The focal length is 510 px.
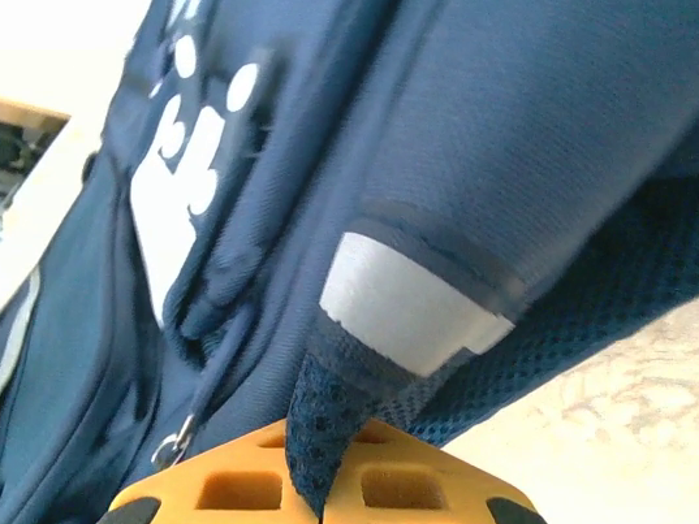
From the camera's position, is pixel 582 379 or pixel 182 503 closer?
pixel 182 503

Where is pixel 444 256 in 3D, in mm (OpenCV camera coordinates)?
(10, -1, 55)

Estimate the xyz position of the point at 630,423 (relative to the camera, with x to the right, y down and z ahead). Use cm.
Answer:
(8.8, 5.1, 16.6)

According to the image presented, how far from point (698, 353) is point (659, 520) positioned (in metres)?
0.052

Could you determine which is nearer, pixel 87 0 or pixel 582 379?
pixel 582 379

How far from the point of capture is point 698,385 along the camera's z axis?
0.154 metres

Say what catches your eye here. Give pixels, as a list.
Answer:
- bag (493, 102)

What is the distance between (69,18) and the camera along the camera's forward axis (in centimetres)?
51.6

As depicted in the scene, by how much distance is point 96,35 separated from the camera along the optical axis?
55.0 centimetres

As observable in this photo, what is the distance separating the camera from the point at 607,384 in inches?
6.74

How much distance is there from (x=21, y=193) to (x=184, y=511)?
0.803 meters

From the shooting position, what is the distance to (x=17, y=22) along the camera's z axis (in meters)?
0.510

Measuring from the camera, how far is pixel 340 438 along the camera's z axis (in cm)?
6.3

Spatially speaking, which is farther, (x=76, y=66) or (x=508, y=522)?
(x=76, y=66)

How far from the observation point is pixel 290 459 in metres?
0.067

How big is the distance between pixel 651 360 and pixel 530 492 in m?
0.063

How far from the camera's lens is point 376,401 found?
61mm
